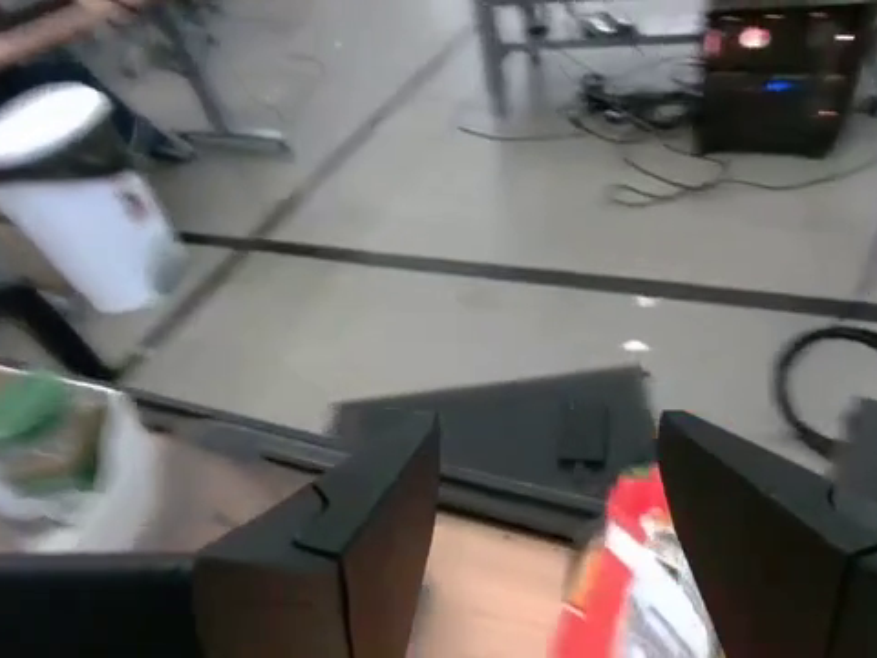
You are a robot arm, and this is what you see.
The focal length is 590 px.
Input: What is the current distance between the fingertips and the red packet near x=634, y=576? I need it in inches.
Output: 2.7 inches
